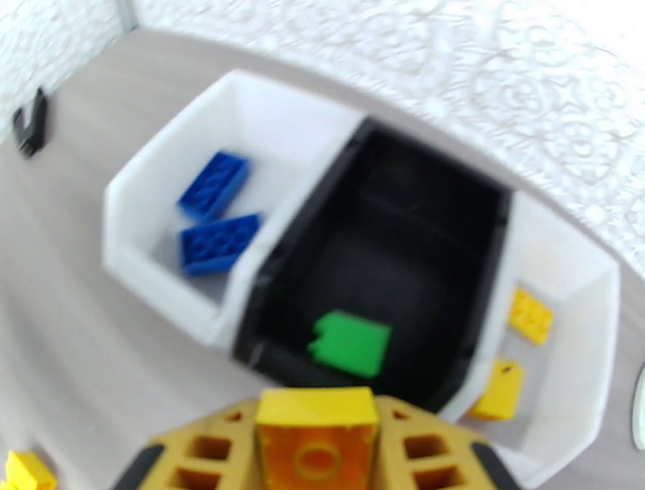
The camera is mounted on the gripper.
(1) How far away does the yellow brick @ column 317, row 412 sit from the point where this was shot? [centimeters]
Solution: 7.5 centimeters.
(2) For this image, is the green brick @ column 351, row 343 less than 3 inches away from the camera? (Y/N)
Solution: N.
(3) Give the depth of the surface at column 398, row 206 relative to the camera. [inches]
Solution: 10.7 inches.
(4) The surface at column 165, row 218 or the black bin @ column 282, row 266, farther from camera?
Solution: The surface at column 165, row 218.
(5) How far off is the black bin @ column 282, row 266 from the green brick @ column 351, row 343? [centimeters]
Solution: 6.6 centimeters.
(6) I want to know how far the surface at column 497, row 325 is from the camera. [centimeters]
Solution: 16.0 centimeters.
